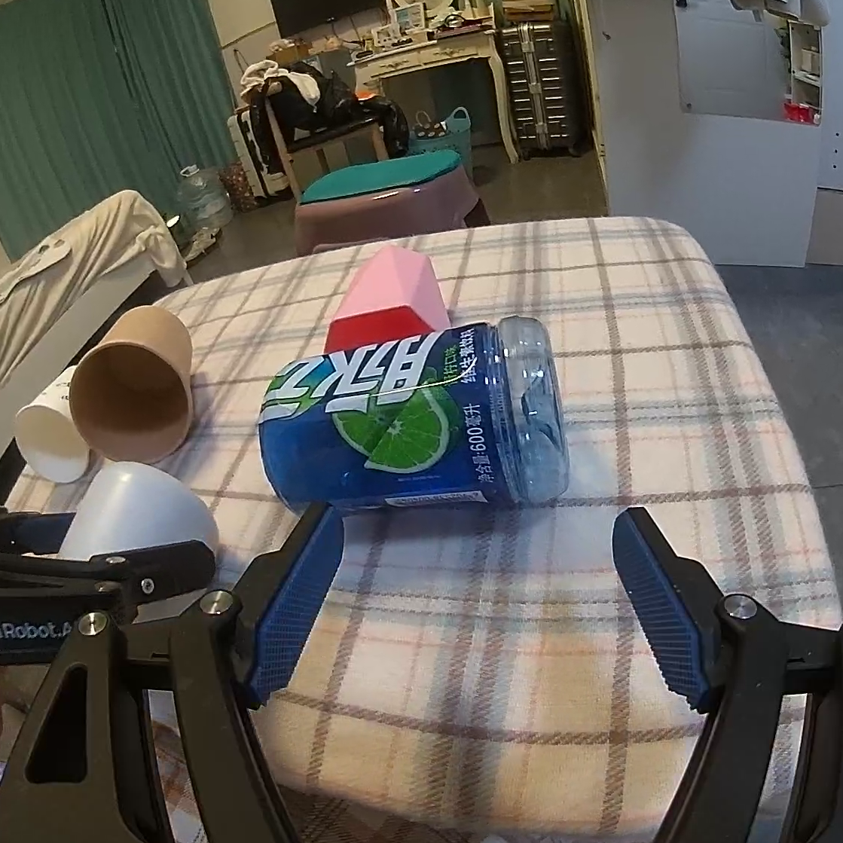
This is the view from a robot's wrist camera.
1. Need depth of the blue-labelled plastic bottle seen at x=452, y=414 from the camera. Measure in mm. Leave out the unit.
146
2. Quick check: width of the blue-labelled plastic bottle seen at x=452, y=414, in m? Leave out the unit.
0.060
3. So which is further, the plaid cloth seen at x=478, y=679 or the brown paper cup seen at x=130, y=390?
brown paper cup
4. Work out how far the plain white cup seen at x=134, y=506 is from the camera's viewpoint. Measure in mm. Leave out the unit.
141
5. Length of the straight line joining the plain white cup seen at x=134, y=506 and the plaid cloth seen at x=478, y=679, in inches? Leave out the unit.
5.7
